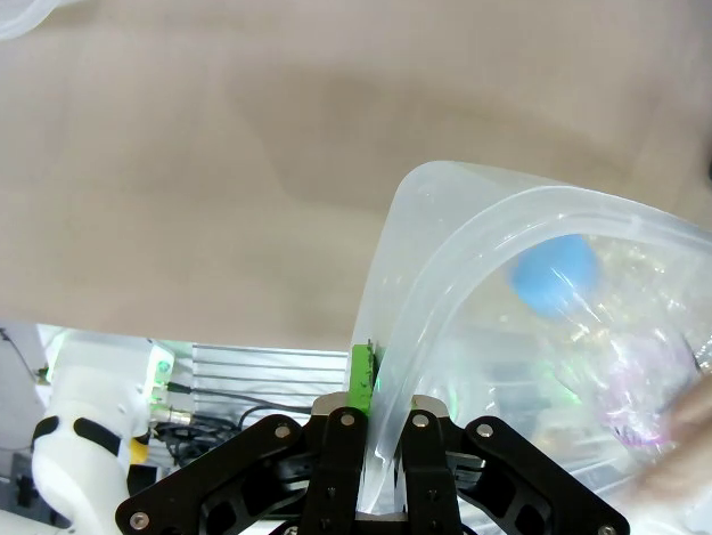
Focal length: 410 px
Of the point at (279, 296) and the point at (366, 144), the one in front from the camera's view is the point at (366, 144).
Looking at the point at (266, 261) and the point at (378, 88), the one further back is the point at (266, 261).
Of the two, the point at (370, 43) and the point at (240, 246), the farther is the point at (240, 246).
